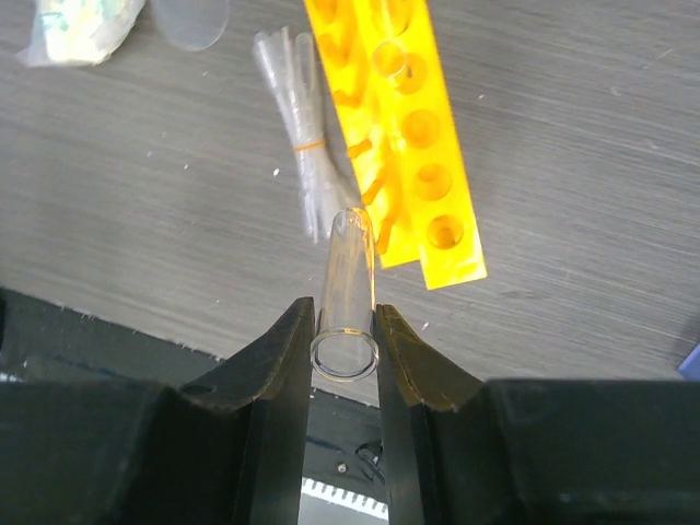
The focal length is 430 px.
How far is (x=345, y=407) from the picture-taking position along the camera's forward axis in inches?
16.37

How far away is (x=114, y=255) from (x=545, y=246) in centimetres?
38.5

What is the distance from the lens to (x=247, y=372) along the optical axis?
8.5cm

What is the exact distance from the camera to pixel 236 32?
332 millimetres

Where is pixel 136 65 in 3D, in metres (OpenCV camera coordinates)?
(-0.177, -0.162, 0.349)

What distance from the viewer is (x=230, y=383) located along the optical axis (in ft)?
0.257

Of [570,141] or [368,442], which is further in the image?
[368,442]

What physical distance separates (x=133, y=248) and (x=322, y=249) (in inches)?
7.02

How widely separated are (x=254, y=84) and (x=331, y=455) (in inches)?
13.97

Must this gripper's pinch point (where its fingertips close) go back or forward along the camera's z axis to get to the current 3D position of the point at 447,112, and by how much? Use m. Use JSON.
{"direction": "forward", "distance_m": 0.096}

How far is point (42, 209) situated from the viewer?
397 millimetres

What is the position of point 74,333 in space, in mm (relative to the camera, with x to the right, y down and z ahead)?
(-281, 72, 431)

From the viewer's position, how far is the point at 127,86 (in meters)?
0.355

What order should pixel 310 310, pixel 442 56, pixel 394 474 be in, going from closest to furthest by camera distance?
pixel 394 474
pixel 310 310
pixel 442 56

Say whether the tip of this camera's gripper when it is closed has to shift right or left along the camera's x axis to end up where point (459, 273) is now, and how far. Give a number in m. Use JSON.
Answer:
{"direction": "right", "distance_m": 0.071}

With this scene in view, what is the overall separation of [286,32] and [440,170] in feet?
0.500

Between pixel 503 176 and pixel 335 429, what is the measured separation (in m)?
0.284

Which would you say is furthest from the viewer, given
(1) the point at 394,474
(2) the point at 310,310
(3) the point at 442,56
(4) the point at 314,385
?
(4) the point at 314,385

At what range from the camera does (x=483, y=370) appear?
0.387 meters

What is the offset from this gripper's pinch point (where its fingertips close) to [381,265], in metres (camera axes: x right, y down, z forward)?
(0.028, -0.015, 0.219)

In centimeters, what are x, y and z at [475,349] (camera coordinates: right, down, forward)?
(11.0, 7.8, 38.2)

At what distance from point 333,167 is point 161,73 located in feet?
0.533

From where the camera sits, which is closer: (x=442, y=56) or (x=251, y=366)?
(x=251, y=366)

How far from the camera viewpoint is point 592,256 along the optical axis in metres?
0.346

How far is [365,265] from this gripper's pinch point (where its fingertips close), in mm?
27

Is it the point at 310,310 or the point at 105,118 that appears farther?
the point at 105,118

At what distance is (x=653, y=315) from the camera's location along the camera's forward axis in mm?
353
